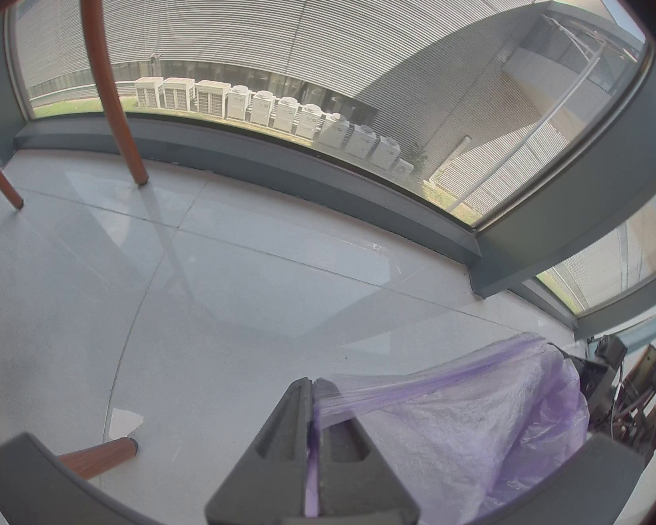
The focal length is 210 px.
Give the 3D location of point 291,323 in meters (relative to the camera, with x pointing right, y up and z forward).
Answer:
(-0.050, -0.084, 0.275)

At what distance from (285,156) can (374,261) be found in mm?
257

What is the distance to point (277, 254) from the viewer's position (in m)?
0.32

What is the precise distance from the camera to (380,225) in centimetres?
42.7

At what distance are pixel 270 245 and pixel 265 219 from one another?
0.05 meters

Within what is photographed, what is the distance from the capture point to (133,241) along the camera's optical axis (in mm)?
232

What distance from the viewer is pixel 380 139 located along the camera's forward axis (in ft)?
1.21

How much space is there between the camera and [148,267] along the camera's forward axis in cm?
22.9

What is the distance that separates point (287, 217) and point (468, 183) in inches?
15.97

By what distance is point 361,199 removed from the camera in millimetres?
380

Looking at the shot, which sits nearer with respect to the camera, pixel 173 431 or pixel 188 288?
pixel 173 431

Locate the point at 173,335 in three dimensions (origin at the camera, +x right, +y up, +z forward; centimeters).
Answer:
(-19.1, -9.0, 20.7)

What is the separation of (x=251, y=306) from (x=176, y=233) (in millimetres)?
166

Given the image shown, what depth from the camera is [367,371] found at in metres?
0.28

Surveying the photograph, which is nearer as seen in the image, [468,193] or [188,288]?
[188,288]

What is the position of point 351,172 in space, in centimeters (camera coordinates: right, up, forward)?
(5.0, 18.1, 40.5)

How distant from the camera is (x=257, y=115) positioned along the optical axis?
1.101 ft

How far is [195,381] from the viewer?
19.4cm

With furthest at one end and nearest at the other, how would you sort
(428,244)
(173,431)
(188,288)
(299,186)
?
(428,244), (299,186), (188,288), (173,431)

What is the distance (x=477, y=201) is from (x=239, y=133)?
54.7 centimetres

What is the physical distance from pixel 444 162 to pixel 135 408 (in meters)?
0.65

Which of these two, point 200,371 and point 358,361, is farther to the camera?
point 358,361

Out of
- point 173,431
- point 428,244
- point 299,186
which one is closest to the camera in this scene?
point 173,431
